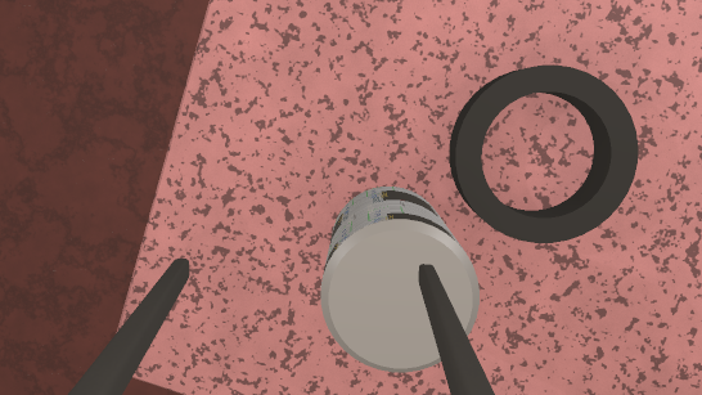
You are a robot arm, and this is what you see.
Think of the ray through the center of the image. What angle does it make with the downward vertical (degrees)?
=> 10 degrees
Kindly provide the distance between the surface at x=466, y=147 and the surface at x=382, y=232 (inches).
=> 4.2 inches
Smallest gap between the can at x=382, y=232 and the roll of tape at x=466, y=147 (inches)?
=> 0.8 inches
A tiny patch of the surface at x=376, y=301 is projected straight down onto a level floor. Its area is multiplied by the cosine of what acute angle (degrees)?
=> 0 degrees
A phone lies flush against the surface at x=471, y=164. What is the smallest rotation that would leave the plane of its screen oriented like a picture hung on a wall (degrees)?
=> 90 degrees
